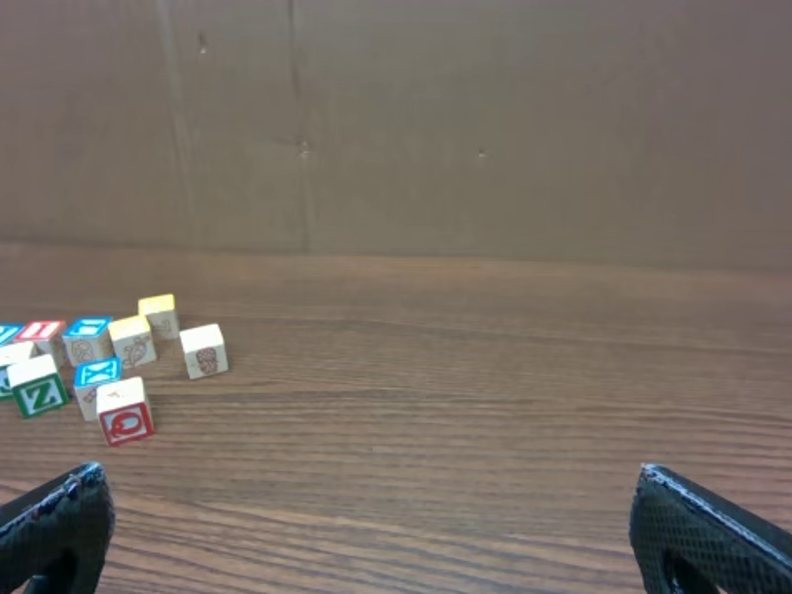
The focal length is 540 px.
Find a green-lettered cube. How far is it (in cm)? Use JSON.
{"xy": [37, 390], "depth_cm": 38.7}
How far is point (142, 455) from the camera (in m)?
0.35
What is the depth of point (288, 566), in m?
0.28
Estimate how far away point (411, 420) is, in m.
0.38
